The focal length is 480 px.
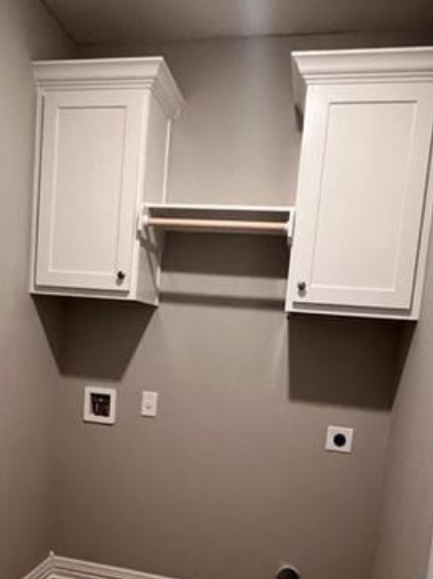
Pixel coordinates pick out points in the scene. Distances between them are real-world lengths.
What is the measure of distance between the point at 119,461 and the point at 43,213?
127cm

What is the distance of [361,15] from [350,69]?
369 millimetres

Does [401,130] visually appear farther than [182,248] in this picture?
No

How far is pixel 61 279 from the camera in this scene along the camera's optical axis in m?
2.23

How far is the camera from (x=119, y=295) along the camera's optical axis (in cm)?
218

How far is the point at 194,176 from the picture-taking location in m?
2.50

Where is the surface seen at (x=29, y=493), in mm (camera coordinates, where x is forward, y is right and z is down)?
(2227, -943, 1029)

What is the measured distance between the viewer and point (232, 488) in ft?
7.51

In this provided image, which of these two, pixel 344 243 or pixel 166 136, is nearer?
pixel 344 243

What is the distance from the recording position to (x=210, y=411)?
236 cm

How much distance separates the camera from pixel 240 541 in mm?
2238

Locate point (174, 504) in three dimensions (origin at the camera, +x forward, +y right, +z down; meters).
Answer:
(2.33, -0.22, 1.13)

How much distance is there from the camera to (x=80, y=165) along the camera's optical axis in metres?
2.28

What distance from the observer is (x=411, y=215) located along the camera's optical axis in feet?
6.55

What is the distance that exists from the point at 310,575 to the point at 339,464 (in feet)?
1.89

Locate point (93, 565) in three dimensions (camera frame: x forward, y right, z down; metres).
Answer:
(2.36, -0.68, 1.51)

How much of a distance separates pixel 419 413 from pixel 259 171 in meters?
1.36

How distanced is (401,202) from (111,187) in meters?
1.21

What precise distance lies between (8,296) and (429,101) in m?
1.84

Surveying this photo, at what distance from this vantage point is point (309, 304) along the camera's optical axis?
2048mm

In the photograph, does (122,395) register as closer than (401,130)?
No
